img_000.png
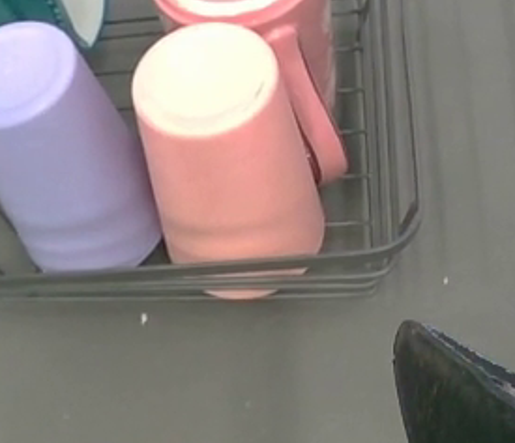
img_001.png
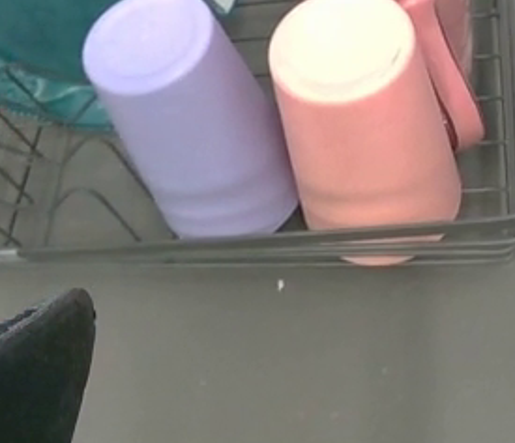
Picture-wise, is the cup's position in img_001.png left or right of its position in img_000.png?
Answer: Right
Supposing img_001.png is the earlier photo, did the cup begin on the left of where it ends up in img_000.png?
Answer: No
